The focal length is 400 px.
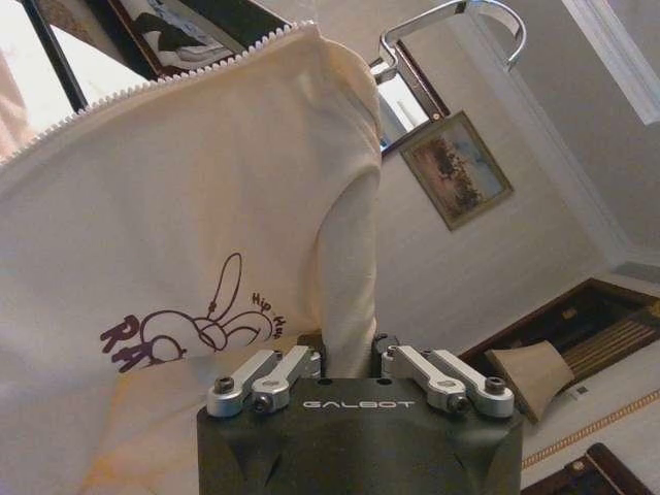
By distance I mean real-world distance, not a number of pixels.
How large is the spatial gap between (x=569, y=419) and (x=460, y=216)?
5.963 feet

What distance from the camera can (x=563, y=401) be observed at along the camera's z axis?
2244mm

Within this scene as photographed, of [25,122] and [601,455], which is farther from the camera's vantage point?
[601,455]

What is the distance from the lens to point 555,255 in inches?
134.62

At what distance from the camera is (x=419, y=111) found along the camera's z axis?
3.390 meters

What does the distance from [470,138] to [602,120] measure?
3.144 ft

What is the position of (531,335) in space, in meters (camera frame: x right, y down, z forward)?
(1.726, 0.716, 3.357)

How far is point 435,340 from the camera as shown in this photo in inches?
141.41

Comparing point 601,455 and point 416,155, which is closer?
point 601,455

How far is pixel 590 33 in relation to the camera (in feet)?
7.605

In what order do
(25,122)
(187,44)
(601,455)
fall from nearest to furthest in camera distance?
(25,122) → (601,455) → (187,44)

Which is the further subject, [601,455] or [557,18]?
[557,18]

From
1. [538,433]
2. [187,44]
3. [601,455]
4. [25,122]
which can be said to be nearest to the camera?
[25,122]

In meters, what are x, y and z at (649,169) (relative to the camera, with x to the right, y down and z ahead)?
(2.086, -0.520, 2.574)

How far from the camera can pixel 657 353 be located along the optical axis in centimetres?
214.4

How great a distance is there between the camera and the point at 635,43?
2.243 metres

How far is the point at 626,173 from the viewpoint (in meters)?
2.803

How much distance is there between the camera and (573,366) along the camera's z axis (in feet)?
7.966

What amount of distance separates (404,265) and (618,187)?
1.714 m

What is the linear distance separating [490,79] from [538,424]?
265.0 cm

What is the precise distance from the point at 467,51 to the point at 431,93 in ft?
1.547

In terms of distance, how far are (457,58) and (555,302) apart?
2.206m

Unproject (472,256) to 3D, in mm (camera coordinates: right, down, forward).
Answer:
(1281, 52, 3501)
